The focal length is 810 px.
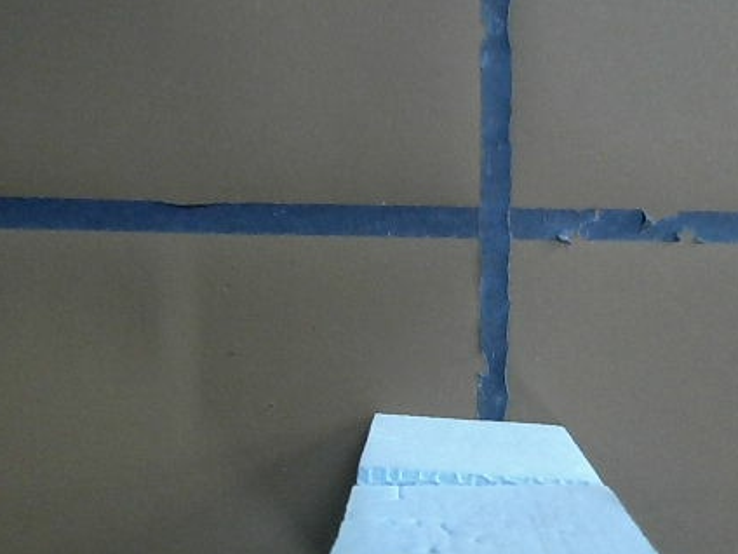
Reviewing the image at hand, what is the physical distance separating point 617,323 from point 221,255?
0.14 meters

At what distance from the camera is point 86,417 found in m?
0.28

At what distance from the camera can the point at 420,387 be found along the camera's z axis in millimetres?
275

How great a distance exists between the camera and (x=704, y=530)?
270mm

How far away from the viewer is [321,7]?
271mm

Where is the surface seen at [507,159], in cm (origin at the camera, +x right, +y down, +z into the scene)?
(4.7, -4.0, 26.9)

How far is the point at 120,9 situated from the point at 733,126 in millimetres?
210

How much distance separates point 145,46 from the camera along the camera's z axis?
0.900 ft

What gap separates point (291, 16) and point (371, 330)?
0.11 metres

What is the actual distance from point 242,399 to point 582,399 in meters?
0.11

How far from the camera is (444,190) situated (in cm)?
27.1

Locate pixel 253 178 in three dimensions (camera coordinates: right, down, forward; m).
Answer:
(-0.039, -0.033, 0.274)

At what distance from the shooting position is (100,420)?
11.07 inches

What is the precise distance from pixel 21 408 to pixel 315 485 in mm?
101

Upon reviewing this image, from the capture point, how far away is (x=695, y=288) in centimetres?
26.7

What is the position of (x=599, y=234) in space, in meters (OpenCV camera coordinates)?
(0.078, -0.014, 0.268)

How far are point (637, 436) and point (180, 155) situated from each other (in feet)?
0.59

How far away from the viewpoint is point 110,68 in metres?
0.28
